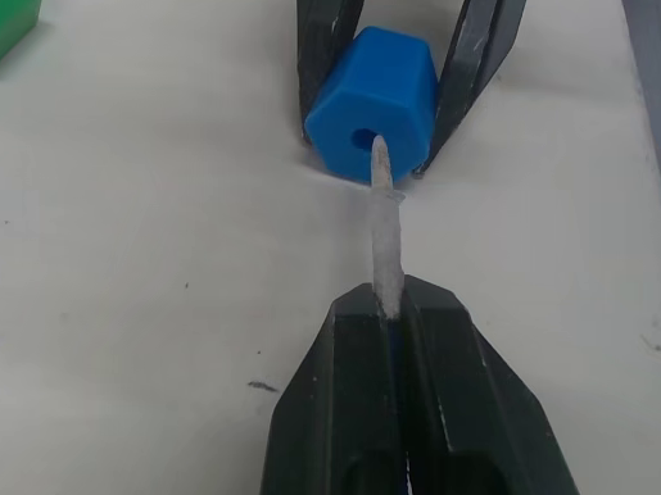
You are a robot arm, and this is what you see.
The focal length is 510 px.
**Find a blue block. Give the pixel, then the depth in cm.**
(x=367, y=123), 12.3 cm

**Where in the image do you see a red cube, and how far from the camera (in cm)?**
There isn't a red cube in this view.

